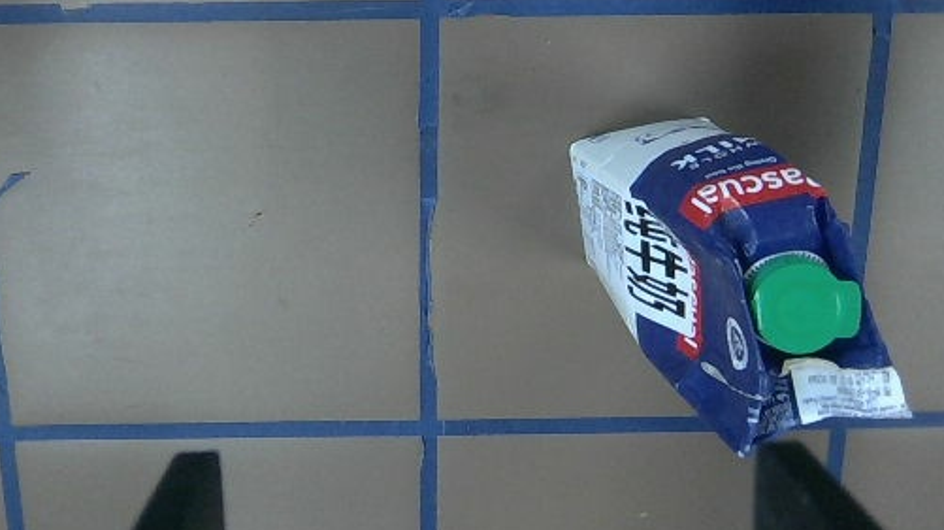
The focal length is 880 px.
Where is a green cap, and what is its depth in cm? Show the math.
Pixel: (801, 304)
Endpoints: (750, 303), (860, 303)
Size in pixels = 860 - 750 = 110 px
True size ~ 3.5 cm
Depth = focal length * true size / size in pixels = 880 * 3.5 / 110 = 28.0 cm
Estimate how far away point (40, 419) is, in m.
0.500
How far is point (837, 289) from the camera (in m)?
0.286
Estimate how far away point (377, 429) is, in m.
0.503
